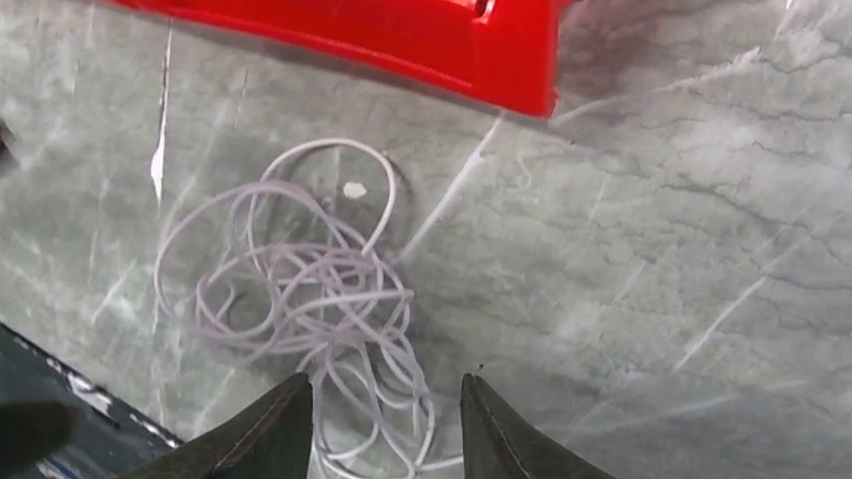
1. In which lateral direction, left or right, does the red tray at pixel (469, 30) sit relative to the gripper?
right
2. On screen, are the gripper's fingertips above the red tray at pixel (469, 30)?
No.
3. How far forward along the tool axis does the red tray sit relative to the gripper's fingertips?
Roughly 3.0 cm.
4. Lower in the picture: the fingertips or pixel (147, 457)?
Pixel (147, 457).
